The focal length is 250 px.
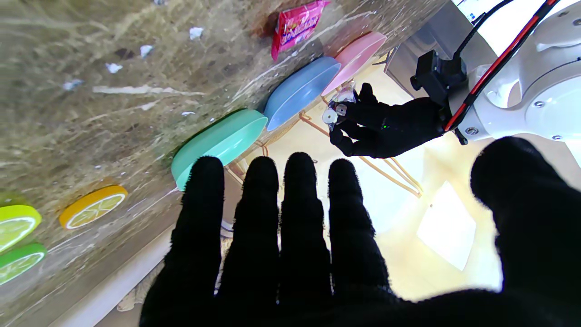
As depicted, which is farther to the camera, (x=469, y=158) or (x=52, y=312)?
(x=469, y=158)

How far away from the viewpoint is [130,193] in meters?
0.27

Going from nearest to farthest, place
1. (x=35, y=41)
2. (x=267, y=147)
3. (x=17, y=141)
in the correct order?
(x=35, y=41) → (x=17, y=141) → (x=267, y=147)

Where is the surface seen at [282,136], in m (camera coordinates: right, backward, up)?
(-0.027, -0.738, 0.072)

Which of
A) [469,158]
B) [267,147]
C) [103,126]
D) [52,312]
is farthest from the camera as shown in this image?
[469,158]

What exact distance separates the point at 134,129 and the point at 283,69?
16.1 cm

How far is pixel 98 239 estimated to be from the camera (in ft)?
1.05

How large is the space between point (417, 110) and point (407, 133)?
1.15 inches

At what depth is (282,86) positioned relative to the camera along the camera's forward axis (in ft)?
1.00

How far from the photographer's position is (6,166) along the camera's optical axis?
0.393 feet

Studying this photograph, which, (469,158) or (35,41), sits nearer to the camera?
(35,41)

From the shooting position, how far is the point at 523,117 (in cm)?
23.3

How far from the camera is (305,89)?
35.8 cm

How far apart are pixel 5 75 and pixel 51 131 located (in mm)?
43

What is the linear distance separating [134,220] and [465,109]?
17.67 inches

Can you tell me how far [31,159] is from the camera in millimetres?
128

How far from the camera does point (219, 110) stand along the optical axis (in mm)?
245

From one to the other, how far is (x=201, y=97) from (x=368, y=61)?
63.0 centimetres

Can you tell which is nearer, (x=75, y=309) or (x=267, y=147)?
(x=75, y=309)

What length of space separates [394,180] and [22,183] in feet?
2.76

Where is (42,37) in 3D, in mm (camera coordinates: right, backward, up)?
(-87, -84, 43)

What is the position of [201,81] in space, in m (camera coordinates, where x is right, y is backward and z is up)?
(-0.065, -0.178, 0.057)

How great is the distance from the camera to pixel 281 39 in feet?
0.61
